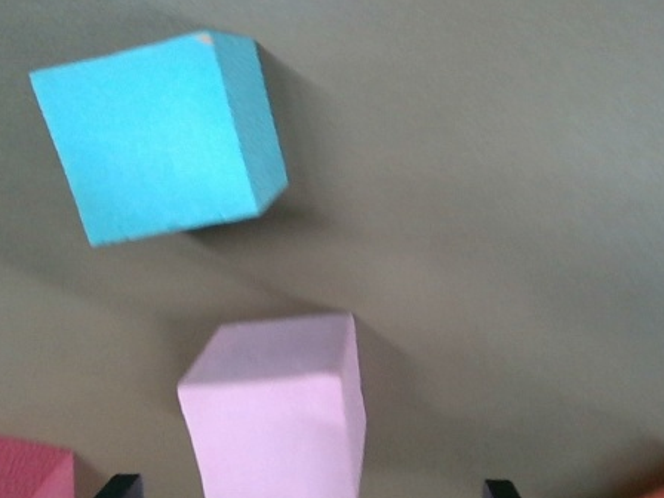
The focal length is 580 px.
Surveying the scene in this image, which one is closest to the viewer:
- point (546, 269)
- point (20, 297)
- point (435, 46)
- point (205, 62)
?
point (205, 62)

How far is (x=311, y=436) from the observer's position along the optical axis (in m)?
0.213

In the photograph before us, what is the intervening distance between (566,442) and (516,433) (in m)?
0.026

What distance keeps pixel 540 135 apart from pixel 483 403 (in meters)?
0.127

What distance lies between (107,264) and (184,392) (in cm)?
8.5

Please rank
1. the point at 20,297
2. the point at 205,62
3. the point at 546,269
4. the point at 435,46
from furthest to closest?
the point at 20,297 → the point at 546,269 → the point at 435,46 → the point at 205,62

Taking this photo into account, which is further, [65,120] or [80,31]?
[80,31]

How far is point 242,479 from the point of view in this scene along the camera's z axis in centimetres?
22.1

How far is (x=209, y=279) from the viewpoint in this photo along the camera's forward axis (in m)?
0.266

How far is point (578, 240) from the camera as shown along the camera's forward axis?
0.802ft

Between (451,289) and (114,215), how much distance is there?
0.469 ft

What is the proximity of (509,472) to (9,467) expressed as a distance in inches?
9.84

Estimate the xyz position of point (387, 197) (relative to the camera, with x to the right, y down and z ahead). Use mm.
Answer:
(24, -21, 247)

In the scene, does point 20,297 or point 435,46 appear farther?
point 20,297

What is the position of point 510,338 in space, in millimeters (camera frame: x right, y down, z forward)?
(82, 41, 260)

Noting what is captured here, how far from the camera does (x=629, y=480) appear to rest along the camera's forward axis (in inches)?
10.85

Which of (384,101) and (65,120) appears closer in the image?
(65,120)

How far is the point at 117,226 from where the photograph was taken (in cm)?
20.0

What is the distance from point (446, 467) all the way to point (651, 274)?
134 mm

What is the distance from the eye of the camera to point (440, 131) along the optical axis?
0.779ft

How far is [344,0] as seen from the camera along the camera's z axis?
22.7 cm

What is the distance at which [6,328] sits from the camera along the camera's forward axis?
282 mm

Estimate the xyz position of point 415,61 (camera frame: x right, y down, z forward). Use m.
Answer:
(0.033, -0.074, 0.231)
